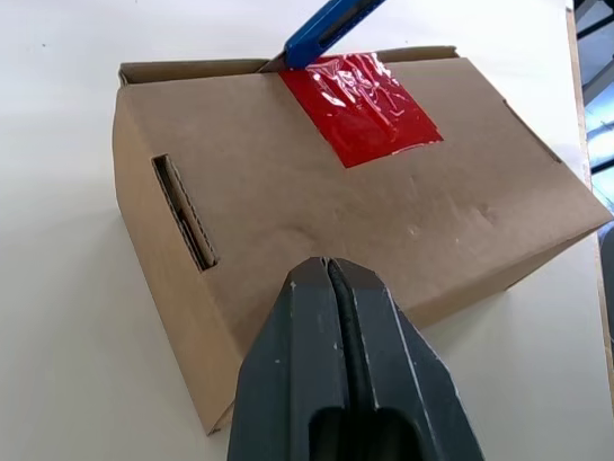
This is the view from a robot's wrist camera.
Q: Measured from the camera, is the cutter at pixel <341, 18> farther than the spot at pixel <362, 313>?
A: yep
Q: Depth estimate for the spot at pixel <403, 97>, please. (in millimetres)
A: 153
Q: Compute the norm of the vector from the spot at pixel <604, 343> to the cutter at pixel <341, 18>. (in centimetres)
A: 16.9
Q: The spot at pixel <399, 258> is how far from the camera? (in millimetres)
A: 112
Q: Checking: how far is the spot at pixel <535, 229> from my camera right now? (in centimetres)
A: 13.3
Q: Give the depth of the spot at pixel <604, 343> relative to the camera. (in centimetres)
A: 18.7
